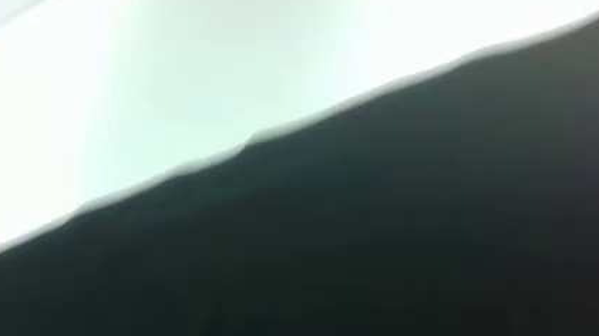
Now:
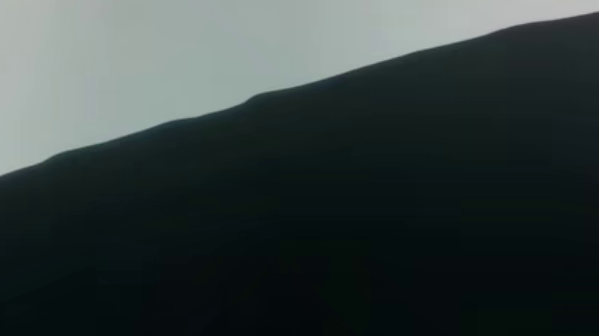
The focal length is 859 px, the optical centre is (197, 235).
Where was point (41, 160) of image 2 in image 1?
[67, 216]
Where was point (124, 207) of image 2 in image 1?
[130, 250]
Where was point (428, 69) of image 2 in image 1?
[398, 108]
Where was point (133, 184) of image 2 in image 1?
[139, 230]
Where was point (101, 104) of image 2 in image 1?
[122, 164]
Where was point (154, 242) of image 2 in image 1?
[152, 279]
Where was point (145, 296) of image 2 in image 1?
[140, 327]
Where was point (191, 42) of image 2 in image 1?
[201, 104]
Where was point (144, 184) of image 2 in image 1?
[149, 229]
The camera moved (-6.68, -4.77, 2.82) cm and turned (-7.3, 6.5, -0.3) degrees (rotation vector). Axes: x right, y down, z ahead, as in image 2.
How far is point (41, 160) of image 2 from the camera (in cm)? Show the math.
Same point in image 1: (67, 216)
Lens distortion: small
With the camera's turn undone = (67, 216) rotated by (7.3, -6.5, 0.3) degrees = (-37, 103)
Shift in x = -37 - 41 = -78 px
Pixels from centre = -37 - 197 = -234 px
Depth = (focal length * move right - pixels from centre * move ahead) / shift = (859 * (-6.68) - (-234) * 2.82) / (-78) = (-5738.12 - (-659.88)) / (-78) = -5078.24 / (-78) = 65.1 cm
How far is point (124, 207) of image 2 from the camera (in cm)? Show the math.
Same point in image 1: (130, 250)
Lens distortion: small
With the camera's turn undone = (130, 250) rotated by (7.3, -6.5, 0.3) degrees = (30, 139)
Shift in x = 30 - 124 = -94 px
Pixels from centre = 30 - 197 = -167 px
Depth = (focal length * move right - pixels from centre * move ahead) / shift = (859 * (-6.68) - (-167) * 2.82) / (-94) = (-5738.12 - (-470.94)) / (-94) = -5267.18 / (-94) = 56.0 cm
